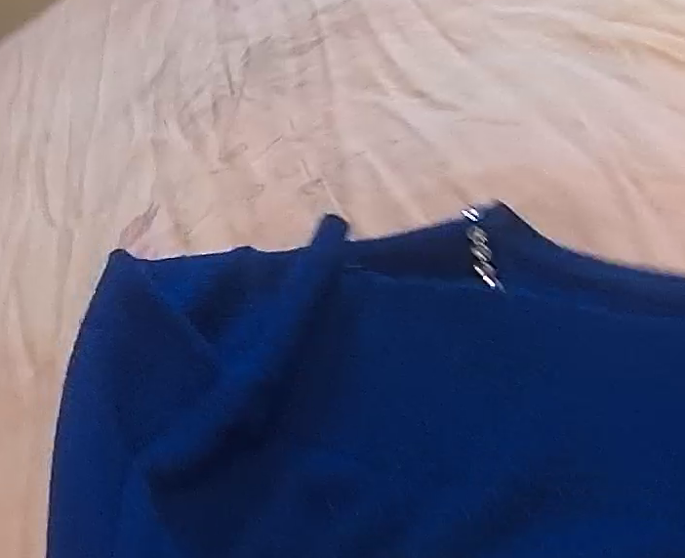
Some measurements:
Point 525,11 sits 308 millimeters from the camera.
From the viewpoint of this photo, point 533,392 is 193 millimeters away.
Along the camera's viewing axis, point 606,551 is 163 millimeters out.
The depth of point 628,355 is 194 millimeters.
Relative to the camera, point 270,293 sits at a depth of 234 millimeters.
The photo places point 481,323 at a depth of 210 millimeters.
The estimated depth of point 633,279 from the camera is 209 millimeters.
